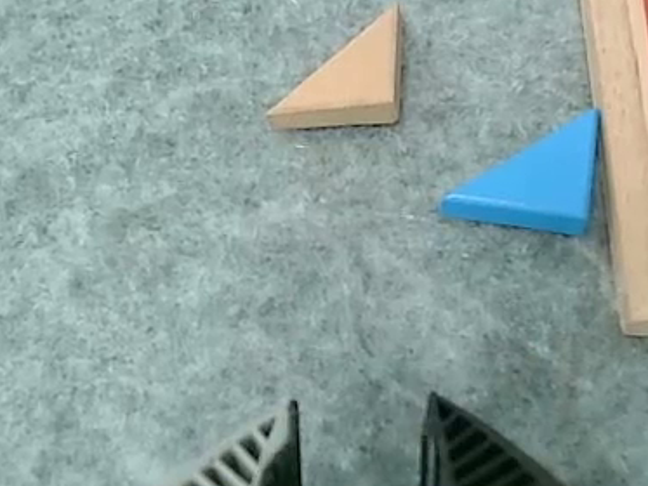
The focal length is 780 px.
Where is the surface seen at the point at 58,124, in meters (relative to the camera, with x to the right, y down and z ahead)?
(-0.074, -0.033, 0.228)

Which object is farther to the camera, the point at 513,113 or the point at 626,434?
the point at 513,113

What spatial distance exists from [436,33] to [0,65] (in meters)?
0.13

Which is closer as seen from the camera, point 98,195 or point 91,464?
point 91,464

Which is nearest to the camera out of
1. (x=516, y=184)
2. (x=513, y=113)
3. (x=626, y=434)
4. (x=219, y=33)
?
(x=626, y=434)

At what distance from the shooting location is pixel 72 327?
0.640 feet

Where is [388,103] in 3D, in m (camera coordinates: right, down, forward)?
(0.016, -0.036, 0.202)

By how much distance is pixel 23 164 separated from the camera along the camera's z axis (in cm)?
22.3

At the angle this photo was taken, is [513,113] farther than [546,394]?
Yes

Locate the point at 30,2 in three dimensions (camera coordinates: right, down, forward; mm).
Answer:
(-90, -74, 254)

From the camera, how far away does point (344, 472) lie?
16.7cm

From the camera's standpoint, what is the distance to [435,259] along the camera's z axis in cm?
19.0

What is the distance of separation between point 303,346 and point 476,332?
4.1cm

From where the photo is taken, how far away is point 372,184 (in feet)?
0.67

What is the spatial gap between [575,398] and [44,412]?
0.12m

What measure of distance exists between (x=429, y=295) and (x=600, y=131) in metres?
0.06

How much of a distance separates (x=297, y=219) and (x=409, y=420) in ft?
0.20

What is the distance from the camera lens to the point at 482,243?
0.19 metres

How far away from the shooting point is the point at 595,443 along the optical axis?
16.2 cm

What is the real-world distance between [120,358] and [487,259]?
0.09 meters

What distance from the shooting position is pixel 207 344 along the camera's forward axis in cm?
18.7

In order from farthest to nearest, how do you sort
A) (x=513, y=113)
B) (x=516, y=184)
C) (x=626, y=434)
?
(x=513, y=113)
(x=516, y=184)
(x=626, y=434)

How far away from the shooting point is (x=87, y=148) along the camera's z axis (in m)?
0.22
